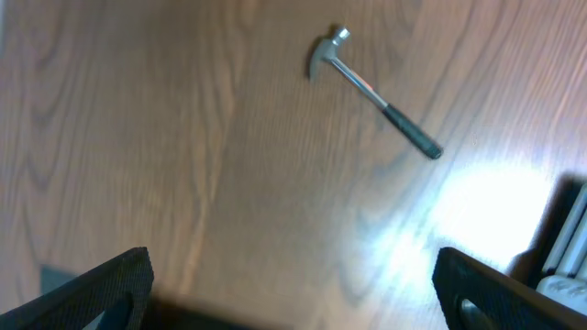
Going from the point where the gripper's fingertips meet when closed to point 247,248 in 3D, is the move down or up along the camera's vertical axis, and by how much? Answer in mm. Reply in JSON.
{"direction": "down", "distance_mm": 78}

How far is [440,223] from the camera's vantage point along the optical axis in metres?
0.35

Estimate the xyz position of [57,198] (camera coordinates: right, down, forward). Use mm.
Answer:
(-340, 51, 429)

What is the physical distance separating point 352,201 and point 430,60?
0.594 feet

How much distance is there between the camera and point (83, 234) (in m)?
0.43

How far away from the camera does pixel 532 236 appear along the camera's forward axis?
1.100 feet

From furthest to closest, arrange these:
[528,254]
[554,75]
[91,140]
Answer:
[91,140] → [528,254] → [554,75]

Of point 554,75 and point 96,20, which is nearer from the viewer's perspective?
point 554,75

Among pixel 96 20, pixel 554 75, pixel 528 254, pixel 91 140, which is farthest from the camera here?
pixel 91 140

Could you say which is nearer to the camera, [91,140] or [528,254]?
[528,254]

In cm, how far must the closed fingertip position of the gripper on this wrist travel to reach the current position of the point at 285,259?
30.7

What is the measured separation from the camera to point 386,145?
0.34 meters

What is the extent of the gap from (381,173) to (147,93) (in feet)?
1.02

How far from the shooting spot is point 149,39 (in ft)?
1.21

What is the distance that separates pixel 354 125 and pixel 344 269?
0.595 feet

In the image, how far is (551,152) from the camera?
0.32m

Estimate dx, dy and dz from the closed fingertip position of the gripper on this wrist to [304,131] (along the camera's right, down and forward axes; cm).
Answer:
(1.6, -7.3, 26.3)

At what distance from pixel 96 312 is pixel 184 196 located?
34.0 centimetres

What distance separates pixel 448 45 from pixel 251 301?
1.299ft

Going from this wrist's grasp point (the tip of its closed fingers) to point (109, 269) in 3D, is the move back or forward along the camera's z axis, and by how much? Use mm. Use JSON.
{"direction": "back", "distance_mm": 19}

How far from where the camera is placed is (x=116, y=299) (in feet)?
0.26

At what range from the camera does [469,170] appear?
0.34 metres

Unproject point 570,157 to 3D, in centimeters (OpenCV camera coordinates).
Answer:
(30.0, -0.7, 31.7)

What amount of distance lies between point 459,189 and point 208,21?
13.92 inches

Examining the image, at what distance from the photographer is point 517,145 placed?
0.32 meters

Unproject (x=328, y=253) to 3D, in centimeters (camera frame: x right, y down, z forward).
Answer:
(4.8, 11.4, 37.7)
